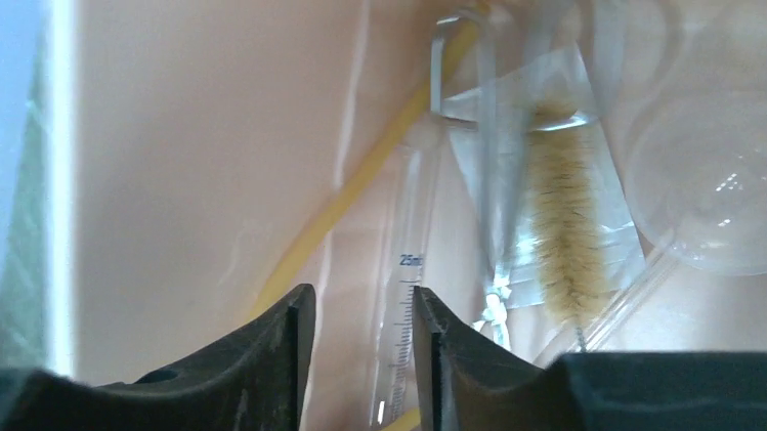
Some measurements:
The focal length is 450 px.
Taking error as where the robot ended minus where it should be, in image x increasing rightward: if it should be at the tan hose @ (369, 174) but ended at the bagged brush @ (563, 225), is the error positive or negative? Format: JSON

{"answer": "positive"}

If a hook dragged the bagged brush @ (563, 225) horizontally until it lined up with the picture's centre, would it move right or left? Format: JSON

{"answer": "left"}

